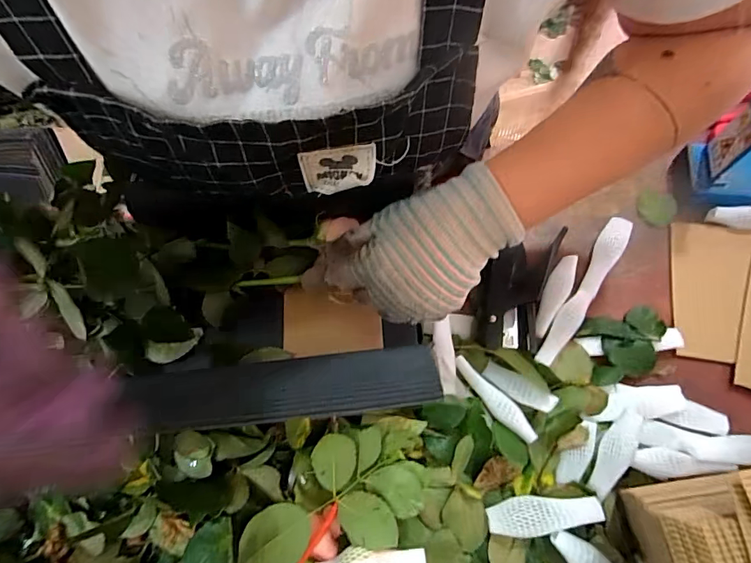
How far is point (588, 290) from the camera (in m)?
0.400
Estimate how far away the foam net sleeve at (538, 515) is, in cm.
34.2
